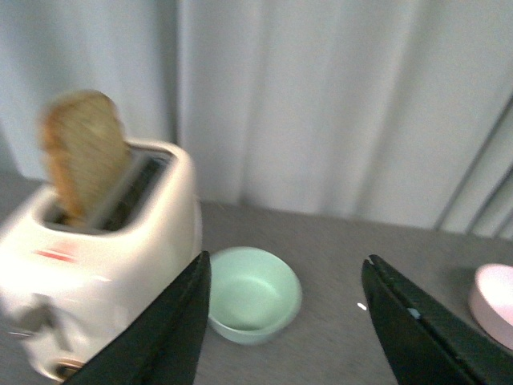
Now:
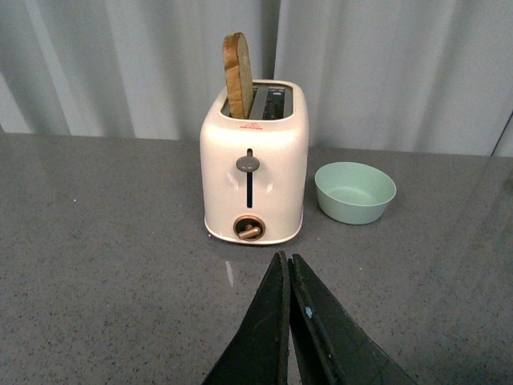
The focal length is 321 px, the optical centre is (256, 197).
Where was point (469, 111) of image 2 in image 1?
[412, 183]
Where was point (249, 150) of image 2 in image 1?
[42, 294]
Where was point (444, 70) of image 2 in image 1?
[385, 137]
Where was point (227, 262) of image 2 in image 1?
out of view
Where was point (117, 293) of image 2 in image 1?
out of view
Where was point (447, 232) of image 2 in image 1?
[357, 359]
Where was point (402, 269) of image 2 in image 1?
out of view
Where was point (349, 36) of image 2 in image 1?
[272, 87]
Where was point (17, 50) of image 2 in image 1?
out of view
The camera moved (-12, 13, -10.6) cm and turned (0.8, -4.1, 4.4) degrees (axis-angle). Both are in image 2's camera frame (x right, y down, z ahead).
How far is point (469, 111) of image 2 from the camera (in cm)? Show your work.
Same point in image 1: (412, 183)
Lens distortion: small
Corrected for the turn = (412, 183) rotated by (-0.8, 4.1, -4.4) degrees = (440, 174)
Disparity in y = 174 - 111 = 63 px
Pixels from centre = 174 - 197 = -23 px
Depth = (focal length * move down - pixels from centre * move ahead) / disparity = (321 * 13 - (-23) * (-10.6)) / 63 = (4173 - 243.8) / 63 = 3929.2 / 63 = 62.4 cm
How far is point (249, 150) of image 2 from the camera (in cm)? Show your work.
Same point in image 1: (42, 294)
Lens distortion: small
Corrected for the turn = (42, 294) rotated by (-0.8, 4.1, -4.4) degrees = (81, 309)
Disparity in x = 81 - 249 = -168 px
Pixels from centre = 81 - 256 = -175 px
Depth = (focal length * move right - pixels from centre * move ahead) / disparity = (321 * (-12) - (-175) * (-10.6)) / (-168) = (-3852 - 1855) / (-168) = -5707 / (-168) = 34.0 cm
